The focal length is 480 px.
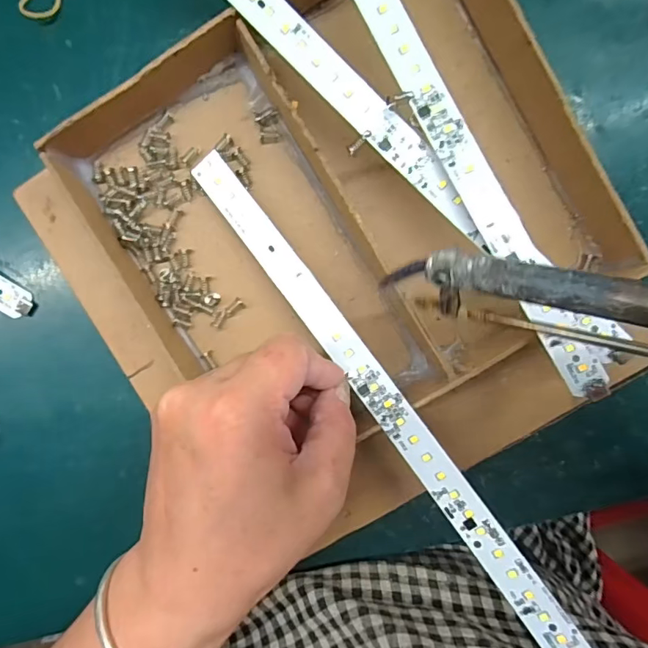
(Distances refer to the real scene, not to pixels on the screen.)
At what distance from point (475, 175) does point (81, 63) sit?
213 mm

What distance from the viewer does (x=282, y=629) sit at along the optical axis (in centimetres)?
24.5

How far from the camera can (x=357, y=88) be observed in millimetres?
224

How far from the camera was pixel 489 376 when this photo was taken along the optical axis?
265 millimetres

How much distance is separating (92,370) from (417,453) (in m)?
0.180

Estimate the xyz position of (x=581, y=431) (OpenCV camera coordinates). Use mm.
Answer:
(140, 61, 274)

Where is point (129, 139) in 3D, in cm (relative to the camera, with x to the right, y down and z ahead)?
(-10.4, -9.7, 24.8)

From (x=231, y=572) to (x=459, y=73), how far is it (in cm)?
25.7

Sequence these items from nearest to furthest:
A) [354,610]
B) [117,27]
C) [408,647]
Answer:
[408,647] < [354,610] < [117,27]

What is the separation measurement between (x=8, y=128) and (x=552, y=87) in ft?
0.899

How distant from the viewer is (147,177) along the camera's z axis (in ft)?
0.813

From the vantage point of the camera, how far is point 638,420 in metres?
0.274

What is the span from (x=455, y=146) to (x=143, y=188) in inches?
6.14

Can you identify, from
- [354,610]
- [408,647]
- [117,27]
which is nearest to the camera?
[408,647]

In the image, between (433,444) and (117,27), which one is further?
(117,27)

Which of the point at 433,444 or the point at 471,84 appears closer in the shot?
the point at 433,444

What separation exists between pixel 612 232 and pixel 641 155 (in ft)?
0.173

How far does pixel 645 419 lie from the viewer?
0.273 m

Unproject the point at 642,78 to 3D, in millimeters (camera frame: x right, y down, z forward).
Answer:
(160, -124, 264)

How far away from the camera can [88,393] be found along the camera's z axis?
0.256m

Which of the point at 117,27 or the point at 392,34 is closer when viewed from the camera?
the point at 392,34

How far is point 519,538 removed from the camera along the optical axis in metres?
0.358

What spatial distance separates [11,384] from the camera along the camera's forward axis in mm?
255
